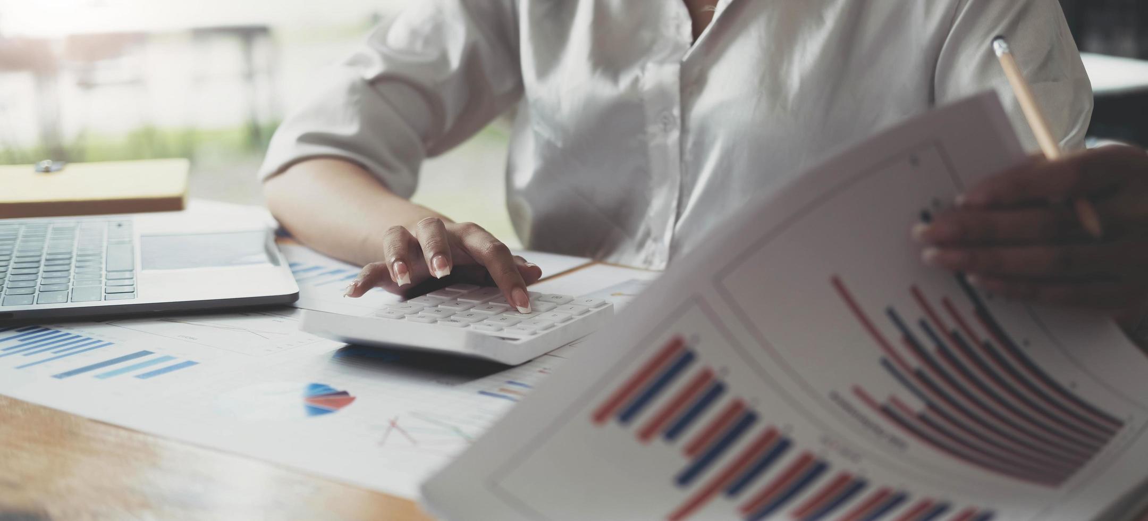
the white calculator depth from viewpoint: 72.6 centimetres
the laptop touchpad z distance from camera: 90.6 centimetres
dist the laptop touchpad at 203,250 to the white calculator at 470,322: 27.0 centimetres
